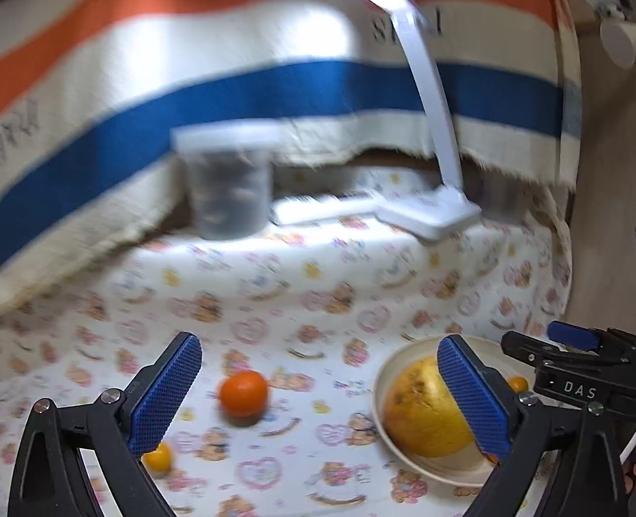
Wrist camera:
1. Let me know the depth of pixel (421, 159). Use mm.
Pixel (421, 159) lies at roughly 378 millimetres from the camera.
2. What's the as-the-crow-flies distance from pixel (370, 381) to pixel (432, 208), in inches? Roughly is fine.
A straight line from pixel (370, 381) to pixel (432, 208) would be 8 inches long.
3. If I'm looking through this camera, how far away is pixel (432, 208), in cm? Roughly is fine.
Pixel (432, 208) sits 29 centimetres from the camera.
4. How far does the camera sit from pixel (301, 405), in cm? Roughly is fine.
Measured from the camera, pixel (301, 405) is 25 centimetres away.
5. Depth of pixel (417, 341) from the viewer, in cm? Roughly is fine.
The z-distance from the camera to pixel (417, 341) is 30 centimetres.
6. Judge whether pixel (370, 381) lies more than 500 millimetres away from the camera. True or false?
false
